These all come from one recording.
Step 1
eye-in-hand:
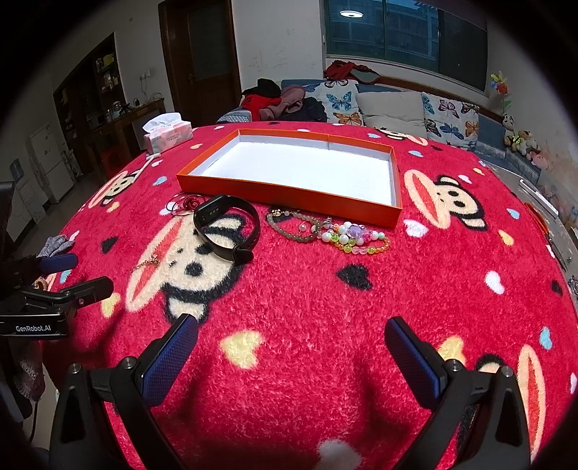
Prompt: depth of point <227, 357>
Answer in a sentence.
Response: Relative to the camera, point <227, 357> sits at a depth of 144 mm.

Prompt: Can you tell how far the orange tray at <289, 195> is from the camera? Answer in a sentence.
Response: Seen from the camera, the orange tray at <289, 195> lies at a depth of 247 mm.

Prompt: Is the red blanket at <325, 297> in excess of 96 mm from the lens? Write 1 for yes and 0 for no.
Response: 1

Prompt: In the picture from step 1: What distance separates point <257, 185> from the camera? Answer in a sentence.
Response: Point <257, 185> is at a depth of 249 mm.

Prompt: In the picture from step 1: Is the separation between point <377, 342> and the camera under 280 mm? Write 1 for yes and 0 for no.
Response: 1

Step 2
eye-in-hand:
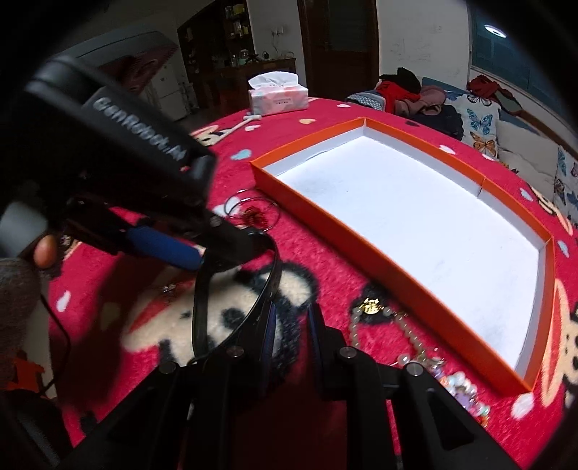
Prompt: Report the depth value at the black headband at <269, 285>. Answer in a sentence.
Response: The distance from the camera to the black headband at <269, 285> comes out to 147 mm.

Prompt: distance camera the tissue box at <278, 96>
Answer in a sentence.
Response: The camera is separated from the tissue box at <278, 96> by 377 mm.

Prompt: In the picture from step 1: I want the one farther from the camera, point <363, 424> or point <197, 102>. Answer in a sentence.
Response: Measured from the camera, the farther of point <363, 424> and point <197, 102> is point <197, 102>.

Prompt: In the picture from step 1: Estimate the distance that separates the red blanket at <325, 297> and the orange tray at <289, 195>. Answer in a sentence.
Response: The vector from the red blanket at <325, 297> to the orange tray at <289, 195> has a length of 125 mm.

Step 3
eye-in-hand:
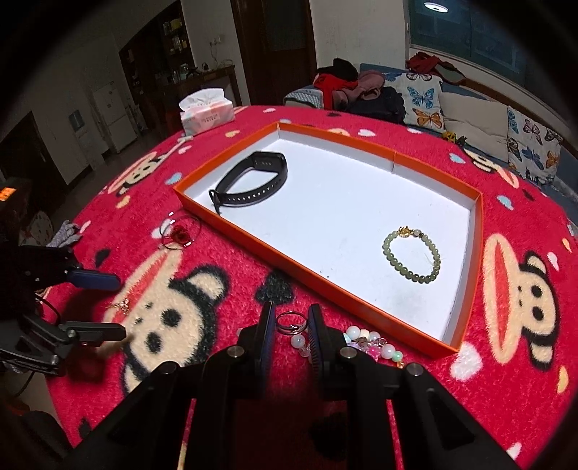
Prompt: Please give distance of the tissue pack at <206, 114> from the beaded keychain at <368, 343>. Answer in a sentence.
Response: The Euclidean distance from the tissue pack at <206, 114> to the beaded keychain at <368, 343> measures 504 mm.

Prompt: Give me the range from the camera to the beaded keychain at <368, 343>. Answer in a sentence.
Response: The beaded keychain at <368, 343> lies at roughly 131 mm from the camera.

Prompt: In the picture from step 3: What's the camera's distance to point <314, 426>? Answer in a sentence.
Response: The distance from the camera to point <314, 426> is 104 mm.

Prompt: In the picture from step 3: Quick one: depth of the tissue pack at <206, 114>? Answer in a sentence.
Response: Relative to the camera, the tissue pack at <206, 114> sits at a depth of 396 mm.

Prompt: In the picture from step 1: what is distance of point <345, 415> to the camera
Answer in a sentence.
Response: Along the camera's viewing axis, point <345, 415> is 111 mm out.

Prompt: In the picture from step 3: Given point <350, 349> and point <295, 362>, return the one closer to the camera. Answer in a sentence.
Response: Of the two, point <350, 349> and point <295, 362>, the one nearest the camera is point <350, 349>.

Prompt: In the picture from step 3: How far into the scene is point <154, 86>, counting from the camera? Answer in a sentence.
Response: The camera is separated from point <154, 86> by 2809 mm.

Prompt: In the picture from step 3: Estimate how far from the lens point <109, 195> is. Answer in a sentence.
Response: In camera coordinates, point <109, 195> has a depth of 330 mm.

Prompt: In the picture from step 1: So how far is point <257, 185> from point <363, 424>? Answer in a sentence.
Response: The vector from point <257, 185> to point <363, 424> has a length of 251 mm.

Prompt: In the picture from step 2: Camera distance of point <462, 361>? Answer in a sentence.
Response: In camera coordinates, point <462, 361> has a depth of 99 mm.

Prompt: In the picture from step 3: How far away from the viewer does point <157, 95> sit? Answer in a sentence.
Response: The z-distance from the camera to point <157, 95> is 1661 mm.

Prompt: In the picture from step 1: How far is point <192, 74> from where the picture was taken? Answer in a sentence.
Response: Point <192, 74> is at a depth of 1735 mm.

